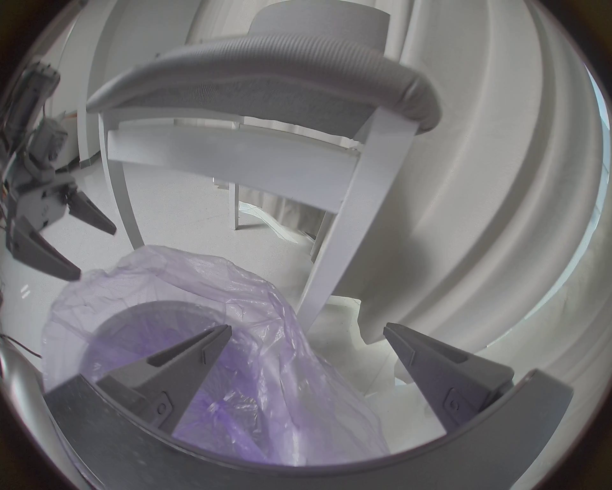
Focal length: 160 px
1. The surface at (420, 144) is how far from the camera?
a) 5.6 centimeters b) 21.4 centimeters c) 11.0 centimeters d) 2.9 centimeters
b) 21.4 centimeters
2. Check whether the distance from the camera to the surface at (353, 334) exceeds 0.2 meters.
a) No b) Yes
b) Yes
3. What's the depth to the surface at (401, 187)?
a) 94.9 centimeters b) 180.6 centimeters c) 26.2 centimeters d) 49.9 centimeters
c) 26.2 centimeters
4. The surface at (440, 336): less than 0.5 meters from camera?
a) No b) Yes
b) Yes
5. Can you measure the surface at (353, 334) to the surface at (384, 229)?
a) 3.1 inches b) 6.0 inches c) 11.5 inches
c) 11.5 inches
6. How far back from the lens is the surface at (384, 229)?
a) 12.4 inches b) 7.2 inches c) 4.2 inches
a) 12.4 inches
